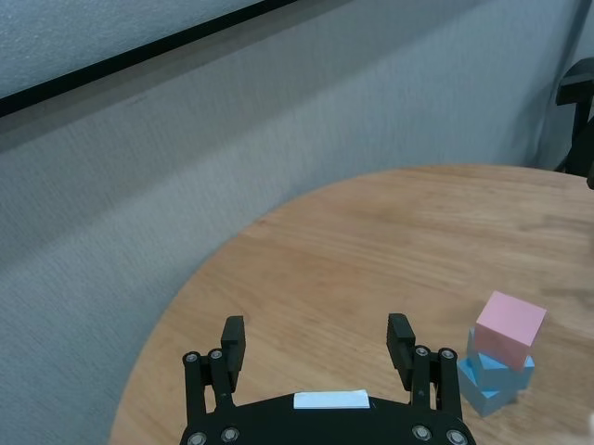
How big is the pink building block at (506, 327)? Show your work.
Actual size ~ 3.9 cm
Endpoints: (494, 357), (518, 300)
Apparent size = sqrt((518 - 494)**2 + (357 - 300)**2) = 62 px
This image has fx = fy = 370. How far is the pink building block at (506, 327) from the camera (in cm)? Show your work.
Distance from the camera = focal length * actual size / apparent size = 370 * 3.9 / 62 = 23.3 cm
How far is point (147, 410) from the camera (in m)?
0.323
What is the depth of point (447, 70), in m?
0.702
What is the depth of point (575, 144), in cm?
101.7
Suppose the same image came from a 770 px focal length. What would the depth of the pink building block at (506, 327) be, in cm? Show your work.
Distance from the camera = focal length * actual size / apparent size = 770 * 3.9 / 62 = 48.4 cm
